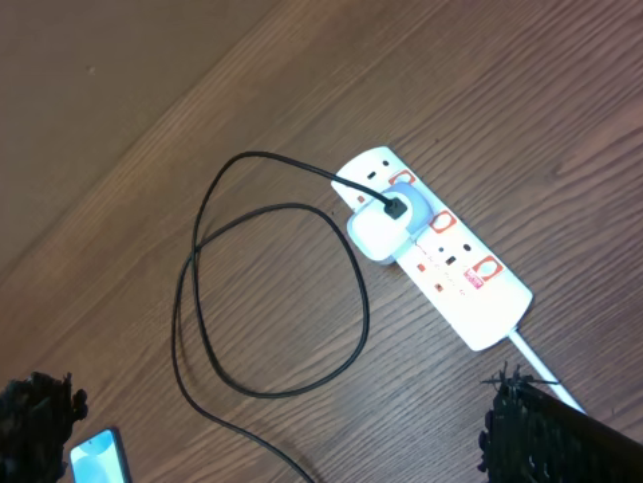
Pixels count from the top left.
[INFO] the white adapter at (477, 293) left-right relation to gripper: right
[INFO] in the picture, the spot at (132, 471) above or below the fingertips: below
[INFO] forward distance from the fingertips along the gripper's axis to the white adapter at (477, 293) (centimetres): 23.4
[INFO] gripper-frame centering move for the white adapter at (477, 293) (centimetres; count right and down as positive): (15.7, 11.6)
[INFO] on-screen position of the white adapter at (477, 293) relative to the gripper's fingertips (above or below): above
